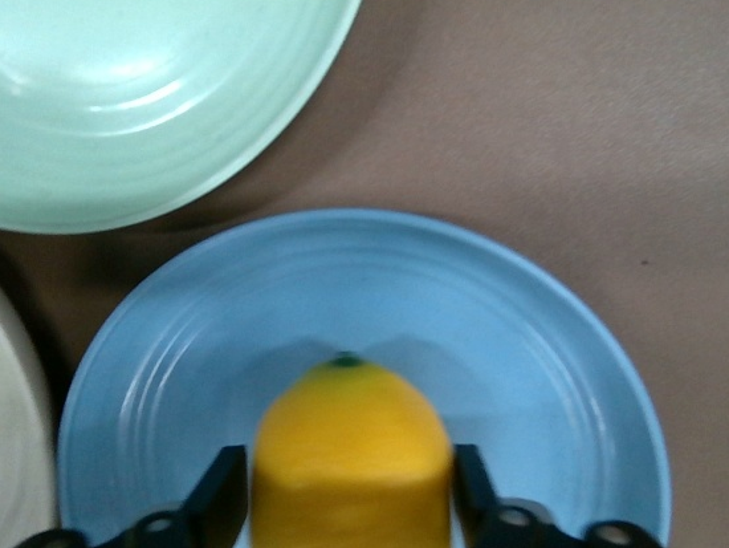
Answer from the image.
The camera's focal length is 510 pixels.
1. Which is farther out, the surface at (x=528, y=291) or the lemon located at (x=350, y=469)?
surface at (x=528, y=291)
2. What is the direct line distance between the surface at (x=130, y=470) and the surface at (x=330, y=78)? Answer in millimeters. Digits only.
149
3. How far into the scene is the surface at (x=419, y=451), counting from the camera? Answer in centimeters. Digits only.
13.3
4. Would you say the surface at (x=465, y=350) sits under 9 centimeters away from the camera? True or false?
false
